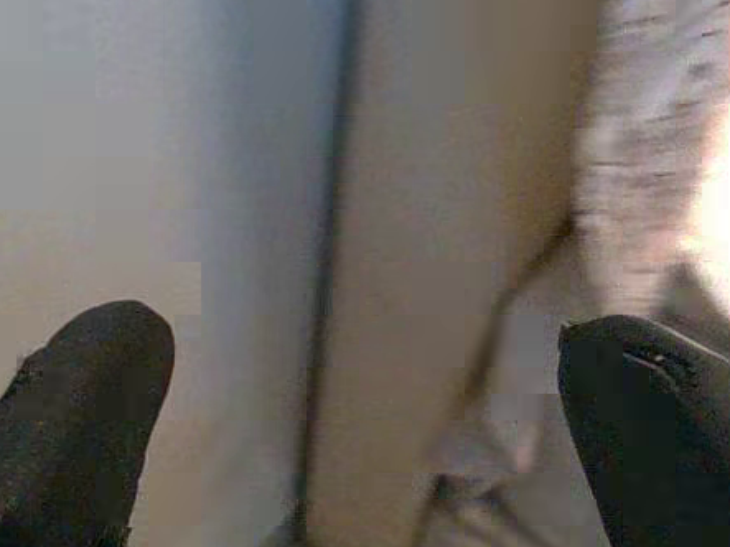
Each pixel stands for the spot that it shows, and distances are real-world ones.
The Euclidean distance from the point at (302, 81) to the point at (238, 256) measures 11 cm.
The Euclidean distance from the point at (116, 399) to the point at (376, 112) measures 37 cm.
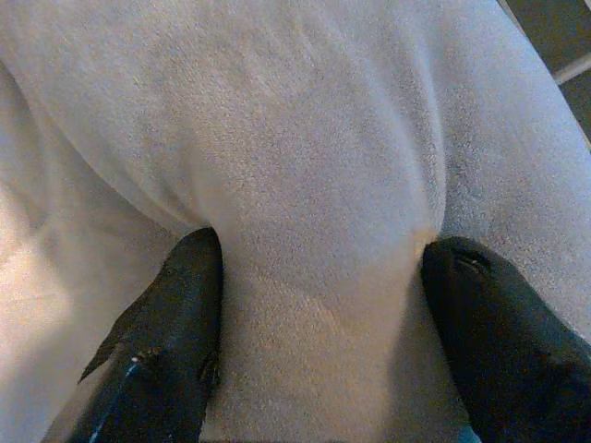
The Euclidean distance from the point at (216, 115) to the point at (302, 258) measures 4 cm.
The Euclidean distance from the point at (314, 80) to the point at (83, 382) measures 7 cm.
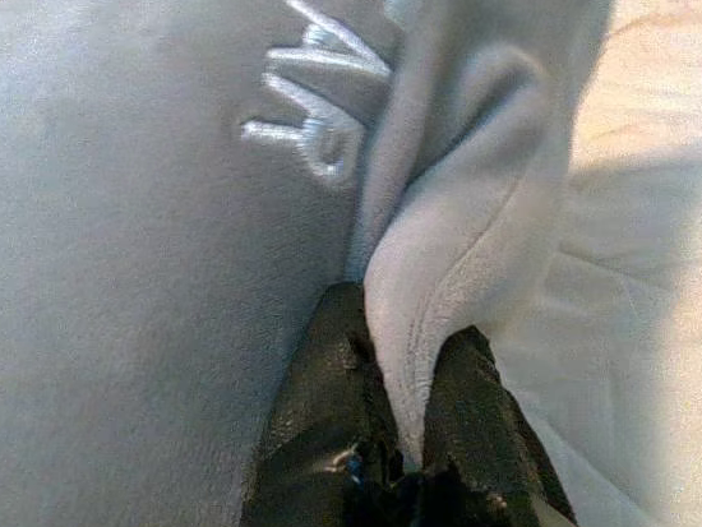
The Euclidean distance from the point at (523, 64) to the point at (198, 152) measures 7 cm.
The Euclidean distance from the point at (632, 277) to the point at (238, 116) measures 23 cm.
